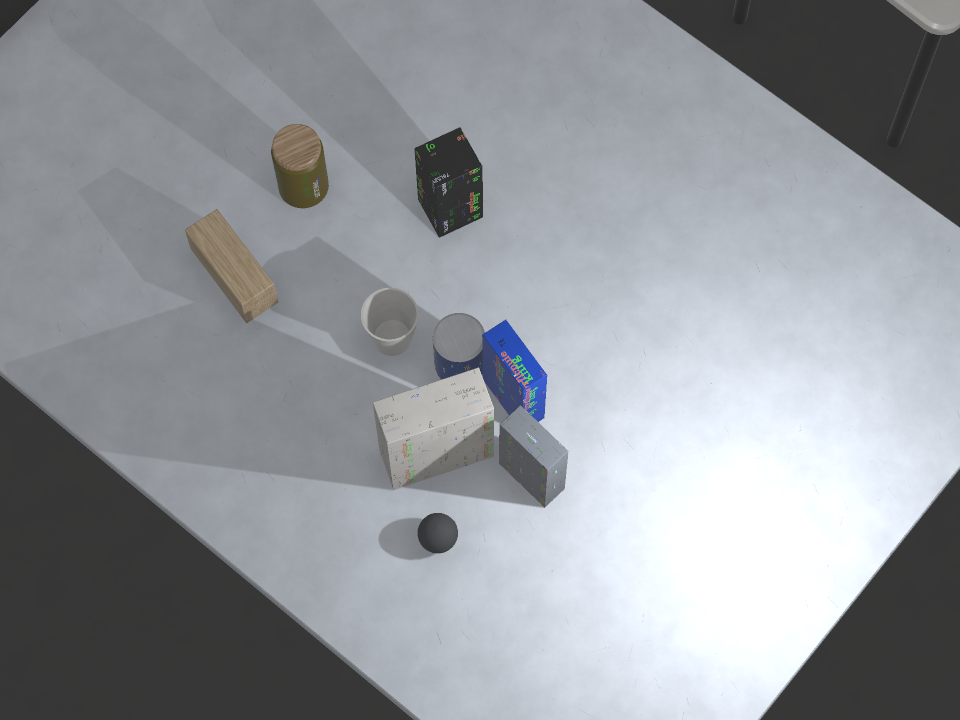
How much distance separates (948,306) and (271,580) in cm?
105.7

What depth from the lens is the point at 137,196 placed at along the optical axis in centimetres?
337.7

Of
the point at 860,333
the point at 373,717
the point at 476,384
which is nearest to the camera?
the point at 476,384

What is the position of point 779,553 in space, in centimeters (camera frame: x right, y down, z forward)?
(41.9, 27.1, 317.9)

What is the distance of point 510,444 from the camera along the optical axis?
3.10 metres

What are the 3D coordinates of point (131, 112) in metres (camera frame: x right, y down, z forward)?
(-0.526, -0.374, 3.426)

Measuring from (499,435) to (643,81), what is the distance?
0.66 meters

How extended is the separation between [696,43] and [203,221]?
803mm

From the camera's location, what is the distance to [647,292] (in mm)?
3319

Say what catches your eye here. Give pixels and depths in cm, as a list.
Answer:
- jar [300, 166]: 323.8 cm
- can [457, 345]: 317.3 cm

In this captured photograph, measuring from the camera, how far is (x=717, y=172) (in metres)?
3.39

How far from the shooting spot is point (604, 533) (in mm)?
3190

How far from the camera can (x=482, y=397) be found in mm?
3042

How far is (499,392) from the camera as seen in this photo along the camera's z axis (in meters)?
3.22

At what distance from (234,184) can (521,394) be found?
59.4cm

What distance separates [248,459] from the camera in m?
3.23

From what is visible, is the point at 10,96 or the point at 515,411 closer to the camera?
the point at 515,411

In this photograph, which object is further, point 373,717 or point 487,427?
point 373,717
